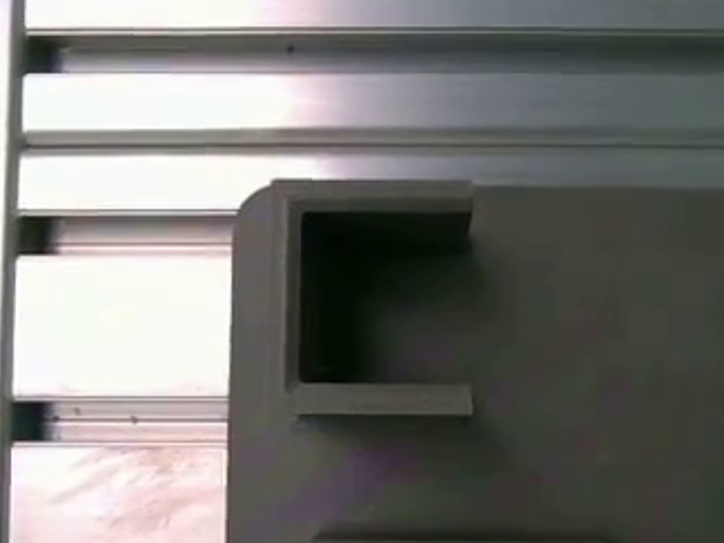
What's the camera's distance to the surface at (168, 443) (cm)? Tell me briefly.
The surface at (168, 443) sits about 18.7cm away.
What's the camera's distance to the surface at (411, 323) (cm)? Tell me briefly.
The surface at (411, 323) sits about 18.1cm away.
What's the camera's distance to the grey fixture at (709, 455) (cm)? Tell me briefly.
The grey fixture at (709, 455) sits about 17.2cm away.
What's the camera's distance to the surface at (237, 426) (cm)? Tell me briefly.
The surface at (237, 426) sits about 17.9cm away.
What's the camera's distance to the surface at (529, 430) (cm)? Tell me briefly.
The surface at (529, 430) sits about 17.5cm away.
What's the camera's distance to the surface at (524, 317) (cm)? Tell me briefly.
The surface at (524, 317) sits about 17.9cm away.
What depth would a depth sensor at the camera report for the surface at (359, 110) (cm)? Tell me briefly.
It's 19.5cm away.
